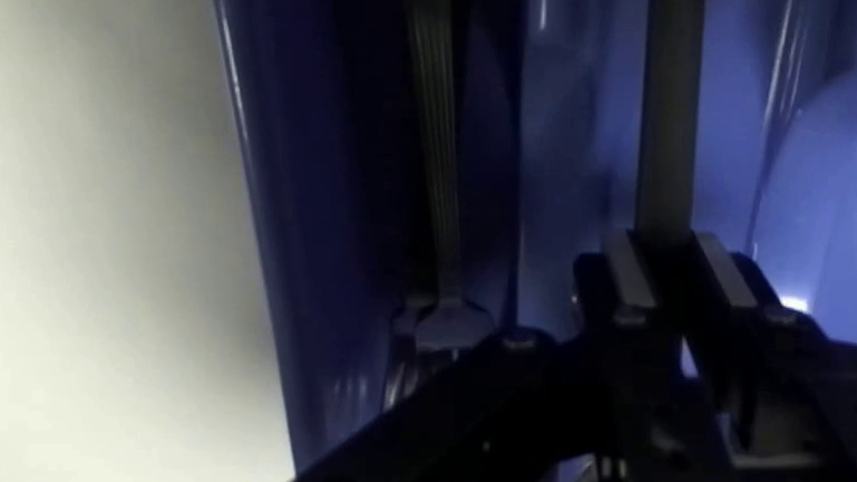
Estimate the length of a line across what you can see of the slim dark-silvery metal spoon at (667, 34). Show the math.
True size ≈ 1.1 cm
Edges: (646, 33), (702, 36)
Apparent size = √((702 − 646)² + (36 − 33)²) = 56 px
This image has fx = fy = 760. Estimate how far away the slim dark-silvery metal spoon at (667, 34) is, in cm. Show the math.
Distance from the camera = focal length × true size / apparent size = 760 × 1.1 / 56 = 14.9 cm
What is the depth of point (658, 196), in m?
0.161
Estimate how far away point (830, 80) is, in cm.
18.3
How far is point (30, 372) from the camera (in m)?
0.288
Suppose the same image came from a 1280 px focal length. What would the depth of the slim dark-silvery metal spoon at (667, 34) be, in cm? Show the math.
Distance from the camera = focal length × true size / apparent size = 1280 × 1.1 / 56 = 25.1 cm
